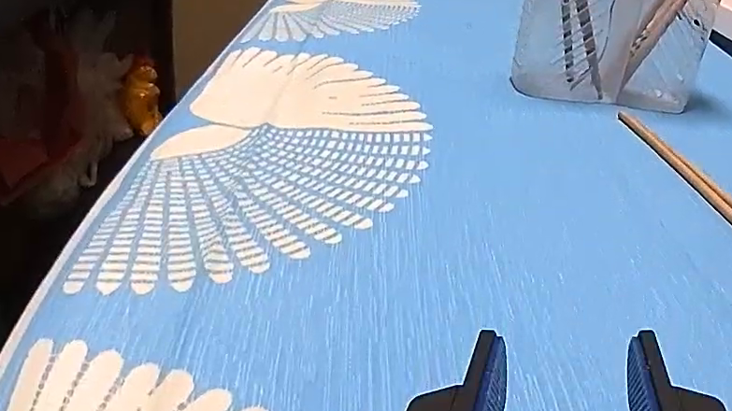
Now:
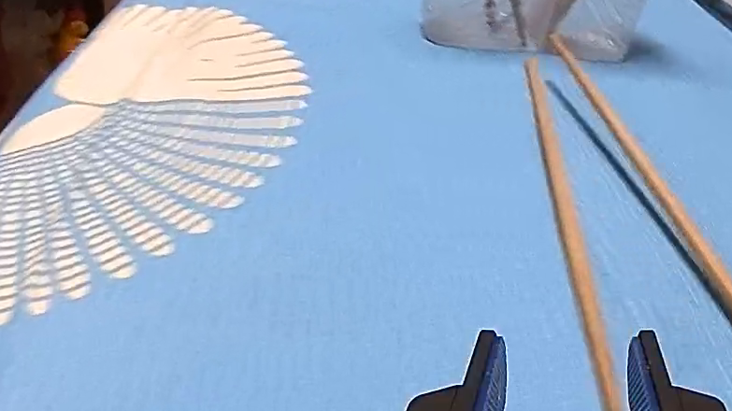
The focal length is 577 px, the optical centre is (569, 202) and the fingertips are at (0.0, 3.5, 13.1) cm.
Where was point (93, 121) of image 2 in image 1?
[239, 140]
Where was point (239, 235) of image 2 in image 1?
[398, 235]
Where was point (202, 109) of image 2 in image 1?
[340, 136]
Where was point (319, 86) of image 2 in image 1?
[436, 124]
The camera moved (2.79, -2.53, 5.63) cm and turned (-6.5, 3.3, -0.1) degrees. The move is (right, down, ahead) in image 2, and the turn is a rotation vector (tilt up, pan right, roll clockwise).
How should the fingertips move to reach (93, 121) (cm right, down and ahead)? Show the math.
Match in image 1: (239, 140)
Lens distortion: too large to triangulate
Estimated depth: about 19.2 cm
Right of the camera: about -21.5 cm
Down from the camera: about -3.6 cm
Offset = (right, down, depth) - fingertips = (-21.5, -3.6, 19.2) - (0.0, 3.5, 13.1) = (-21.5, -7.1, 6.1) cm
Between the fingers? no
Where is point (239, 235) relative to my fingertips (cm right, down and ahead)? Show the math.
Match in image 1: (398, 235)
Lens distortion: too large to triangulate
Estimated depth: about 17.5 cm
Right of the camera: about -11.3 cm
Down from the camera: about 1.1 cm
Offset = (right, down, depth) - fingertips = (-11.3, 1.1, 17.5) - (0.0, 3.5, 13.1) = (-11.3, -2.4, 4.4) cm
Between the fingers? no
